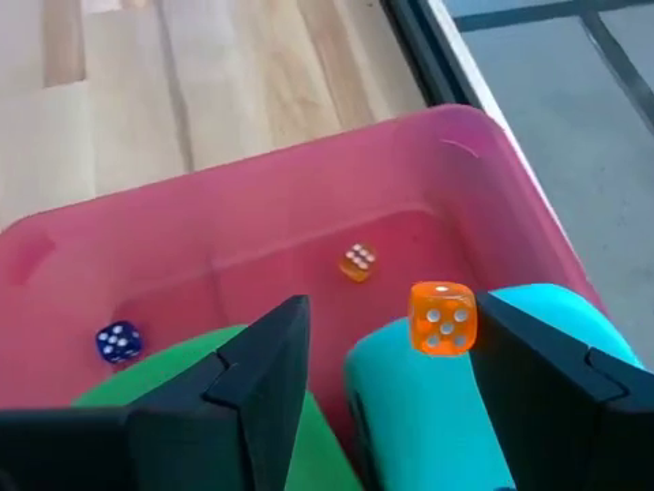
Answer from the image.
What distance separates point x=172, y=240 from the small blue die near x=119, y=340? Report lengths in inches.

Around 2 inches.

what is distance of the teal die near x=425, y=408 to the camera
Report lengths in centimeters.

It's about 11 centimeters away.

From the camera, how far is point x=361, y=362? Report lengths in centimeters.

That's 13 centimeters.

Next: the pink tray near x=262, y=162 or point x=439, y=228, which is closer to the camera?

I'd say the pink tray near x=262, y=162.

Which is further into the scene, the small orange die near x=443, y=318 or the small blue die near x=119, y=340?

the small blue die

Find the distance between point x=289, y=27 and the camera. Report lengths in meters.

I'd estimate 0.28 meters.

